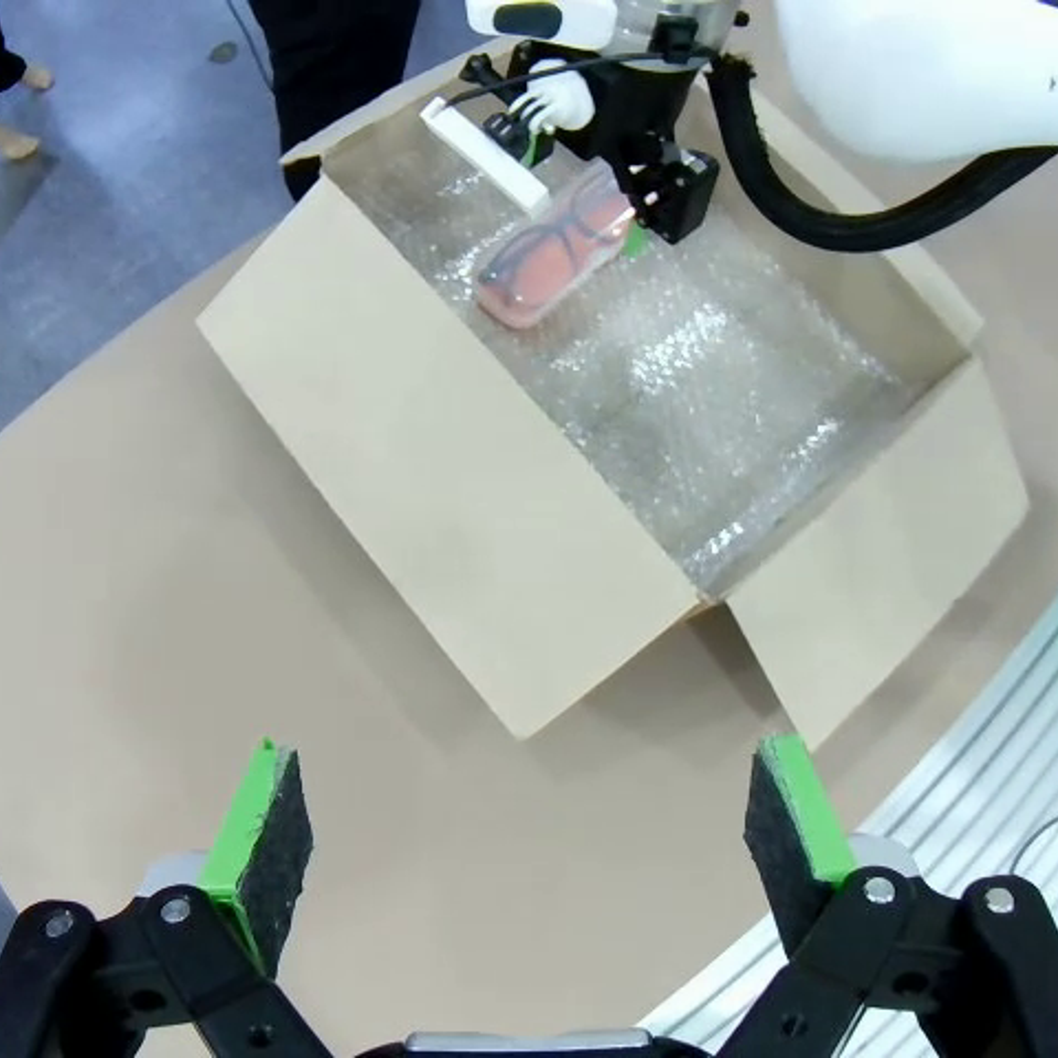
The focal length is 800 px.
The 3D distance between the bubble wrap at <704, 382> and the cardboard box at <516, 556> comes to 8.0 inches.
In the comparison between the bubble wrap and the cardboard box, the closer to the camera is the cardboard box.
